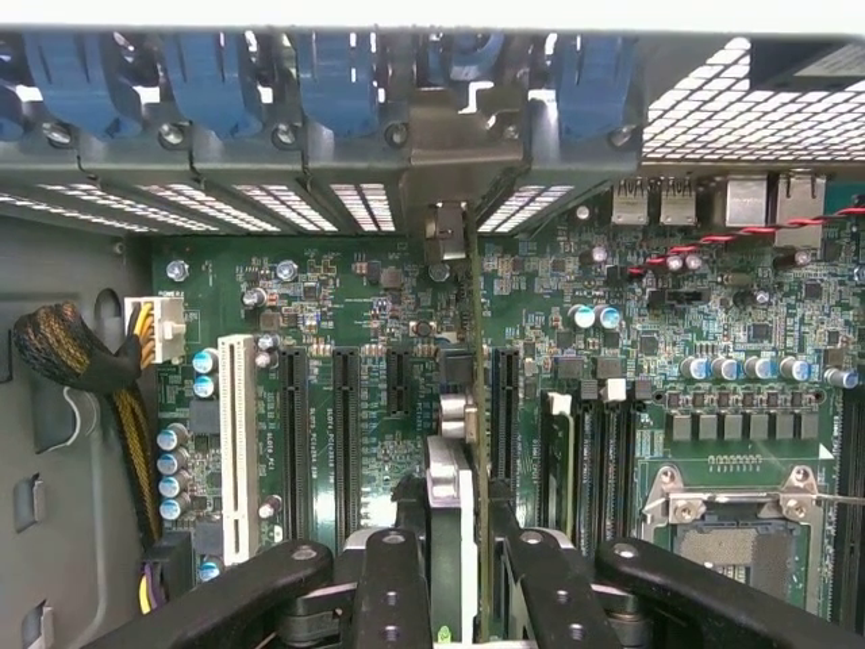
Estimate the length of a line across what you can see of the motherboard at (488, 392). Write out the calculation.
Actual size ~ 27.6 cm
Opposite edges: (158, 373), (841, 413)
Size in pixels = sqrt((841 - 158)**2 + (413 - 373)**2) = 684 px
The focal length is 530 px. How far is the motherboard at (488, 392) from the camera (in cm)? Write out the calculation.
Depth = focal length * actual size / size in pixels = 530 * 27.6 / 684 = 21.4 cm
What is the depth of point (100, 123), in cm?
8.7
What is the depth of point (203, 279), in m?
0.205
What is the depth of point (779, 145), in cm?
15.3
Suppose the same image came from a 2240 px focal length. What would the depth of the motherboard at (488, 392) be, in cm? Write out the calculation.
Depth = focal length * actual size / size in pixels = 2240 * 27.6 / 684 = 90.4 cm
